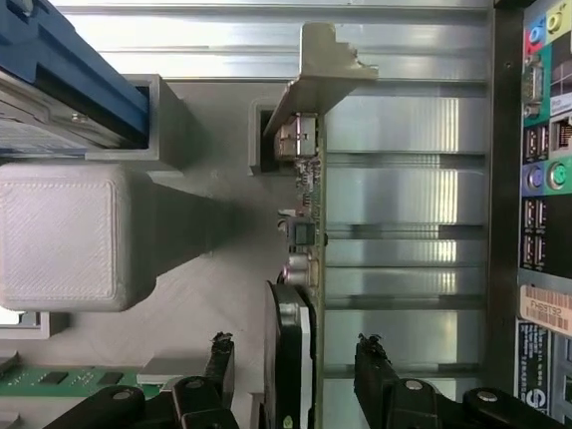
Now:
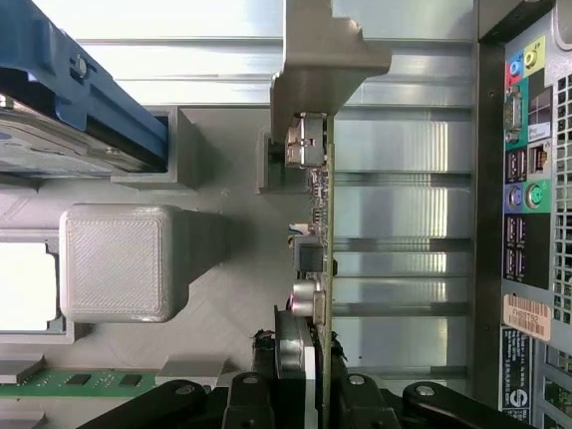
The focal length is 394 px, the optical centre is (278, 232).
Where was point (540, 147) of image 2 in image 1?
[565, 120]
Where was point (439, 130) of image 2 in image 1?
[450, 106]
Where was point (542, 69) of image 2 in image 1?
[568, 32]
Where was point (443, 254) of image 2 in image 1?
[453, 242]
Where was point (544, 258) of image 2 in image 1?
[569, 244]
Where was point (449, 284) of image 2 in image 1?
[460, 275]
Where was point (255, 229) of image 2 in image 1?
[248, 215]
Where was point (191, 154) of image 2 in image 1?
[177, 131]
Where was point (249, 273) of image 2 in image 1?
[242, 263]
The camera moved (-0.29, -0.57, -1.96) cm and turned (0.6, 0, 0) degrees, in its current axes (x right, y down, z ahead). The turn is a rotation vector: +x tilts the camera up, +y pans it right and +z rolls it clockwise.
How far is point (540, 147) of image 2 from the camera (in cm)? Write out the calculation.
Same point in image 1: (565, 120)
Lens distortion: small
With the camera's turn undone = (565, 120) rotated by (-0.6, 0, 0) degrees = (564, 124)
Disparity in x = 564 − 540 = 24 px
Pixels from centre = 564 − 278 = 286 px
Depth = (focal length × move right − pixels from centre × move ahead) / disparity = (394 × (-0.29) − 286 × (-1.96)) / 24 = (-114.26 − (-560.56)) / 24 = 446.3 / 24 = 18.6 cm
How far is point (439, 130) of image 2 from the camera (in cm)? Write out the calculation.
Same point in image 1: (450, 106)
Lens distortion: small
With the camera's turn undone = (450, 106) rotated by (-0.6, 0, 0) degrees = (449, 111)
Disparity in y = 111 − 130 = -19 px
Pixels from centre = 111 − 232 = -121 px
Depth = (focal length × move down − pixels from centre × move ahead) / disparity = (394 × (-0.57) − (-121) × (-1.96)) / (-19) = (-224.58 − 237.16) / (-19) = -461.74 / (-19) = 24.3 cm
